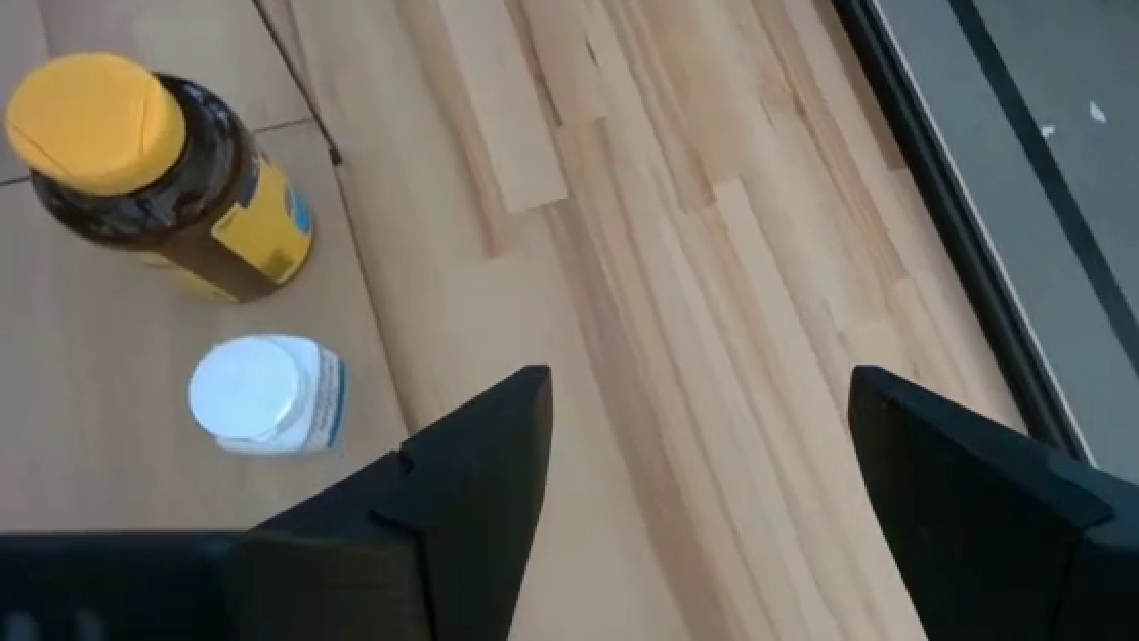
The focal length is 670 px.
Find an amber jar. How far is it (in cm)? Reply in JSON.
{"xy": [148, 171], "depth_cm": 23.2}
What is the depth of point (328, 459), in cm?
33.6
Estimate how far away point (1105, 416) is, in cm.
149.6
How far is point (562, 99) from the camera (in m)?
0.463
